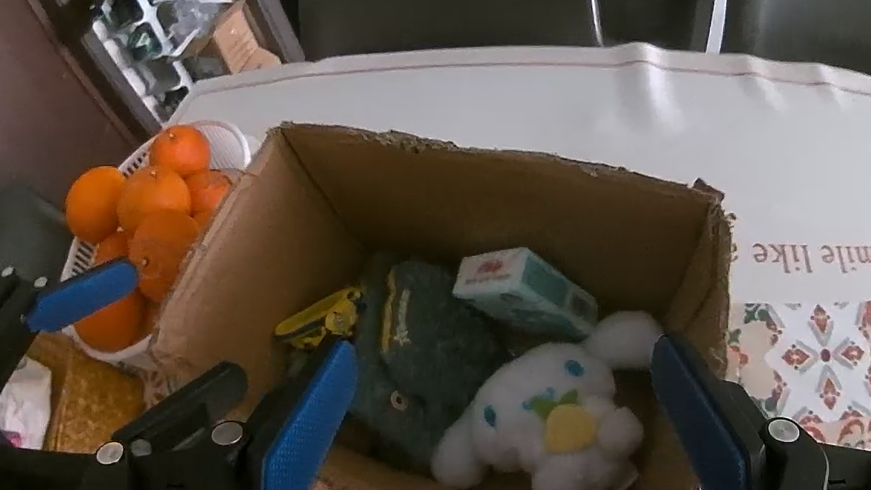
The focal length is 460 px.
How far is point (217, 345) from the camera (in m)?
0.203
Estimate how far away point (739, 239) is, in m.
0.319
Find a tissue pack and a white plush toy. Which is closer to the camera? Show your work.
Tissue pack: at (525, 290), depth ≈ 22.5 cm
White plush toy: at (556, 423), depth ≈ 20.2 cm
Depths: 20.2 < 22.5
Answer: white plush toy
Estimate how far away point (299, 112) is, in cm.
47.9
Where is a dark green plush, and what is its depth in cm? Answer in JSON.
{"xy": [423, 341], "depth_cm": 23.9}
